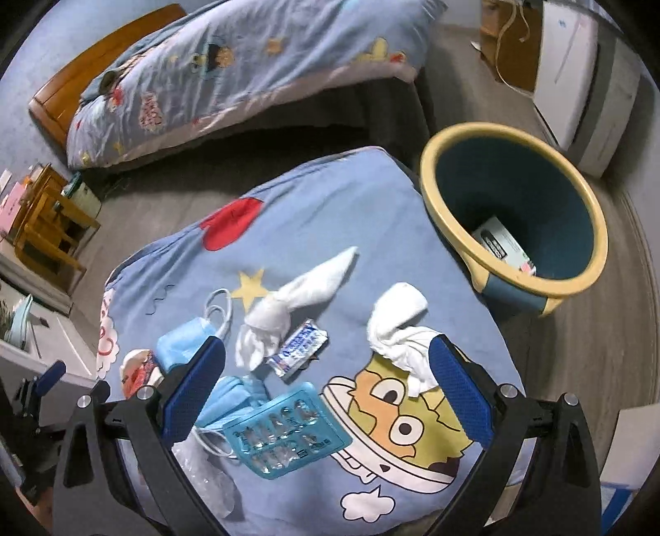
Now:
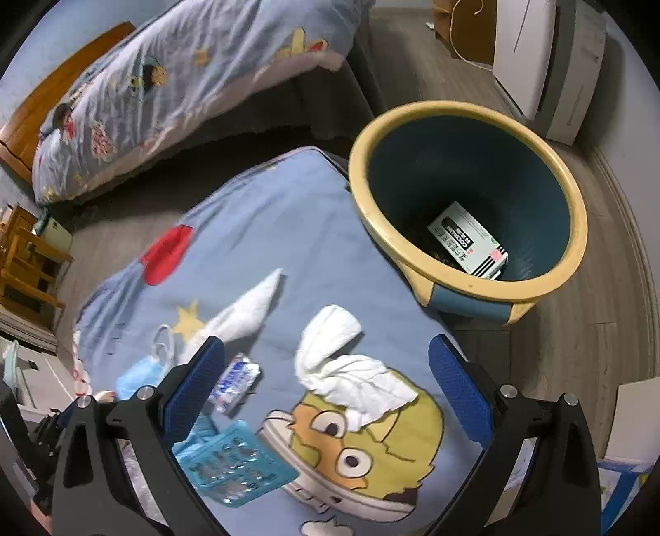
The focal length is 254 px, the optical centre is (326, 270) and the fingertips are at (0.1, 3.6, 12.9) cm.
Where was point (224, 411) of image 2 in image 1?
[283, 375]
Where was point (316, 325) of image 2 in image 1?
[388, 298]
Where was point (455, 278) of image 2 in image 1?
[505, 270]
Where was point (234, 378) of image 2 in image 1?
[300, 342]
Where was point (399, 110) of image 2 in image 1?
[461, 127]
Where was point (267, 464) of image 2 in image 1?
[325, 429]
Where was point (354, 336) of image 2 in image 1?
[421, 311]
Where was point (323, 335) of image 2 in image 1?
[394, 307]
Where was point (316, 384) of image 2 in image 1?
[386, 350]
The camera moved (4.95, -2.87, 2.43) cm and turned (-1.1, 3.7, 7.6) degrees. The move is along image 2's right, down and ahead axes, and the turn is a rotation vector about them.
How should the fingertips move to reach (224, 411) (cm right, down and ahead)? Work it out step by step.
Match in image 1: (283, 375)
Lens distortion: too large to triangulate
Depth by eye ≈ 18.0 cm
Right of the camera ≈ -8.8 cm
Down from the camera ≈ 12.1 cm
Offset = (right, down, depth) − fingertips = (-8.8, 12.1, 18.0) − (0.1, 3.6, 12.9) = (-8.9, 8.5, 5.1) cm
Between the fingers? no
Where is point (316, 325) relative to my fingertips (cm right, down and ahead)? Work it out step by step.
Match in image 1: (388, 298)
Lens distortion: small
Corrected for the turn = (388, 298) rotated by (1.1, -3.7, -7.6) degrees = (374, 286)
Disparity in x = 374 − 316 = 58 px
Pixels from centre = 374 − 326 = 48 px
Depth = (focal length × move right − pixels from centre × move ahead) / disparity = (254 × 4.95 − 48 × 2.43) / 58 = (1257.3 − 116.64) / 58 = 1140.66 / 58 = 19.7 cm
Right of the camera = (x − centre x) × depth / focal length = (316 − 326) × 19.7 / 254 = -0.8 cm
Down from the camera = (y − centre y) × depth / focal length = (325 − 270) × 19.7 / 254 = 4.3 cm
Offset = (right, down, depth) − fingertips = (-0.8, 4.3, 19.7) − (0.1, 3.6, 12.9) = (-0.9, 0.7, 6.8) cm
Between the fingers? no
